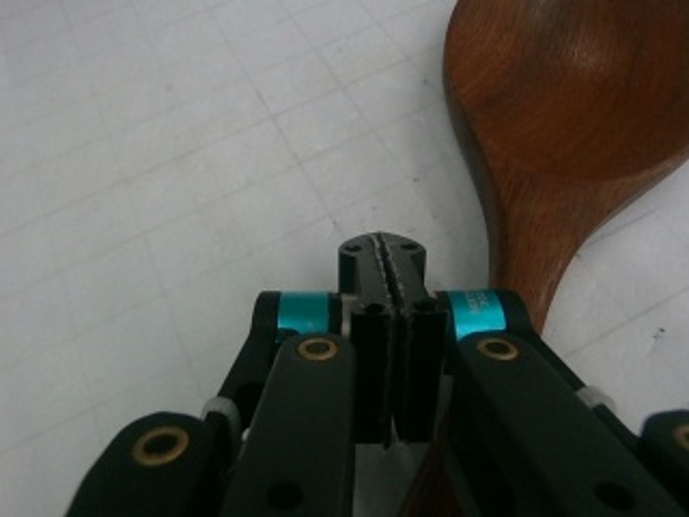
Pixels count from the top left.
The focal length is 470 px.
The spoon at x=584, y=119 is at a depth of 12 cm.
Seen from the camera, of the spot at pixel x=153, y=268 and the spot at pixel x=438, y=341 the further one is the spot at pixel x=153, y=268.
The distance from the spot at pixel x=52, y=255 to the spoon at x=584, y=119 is 15 cm.
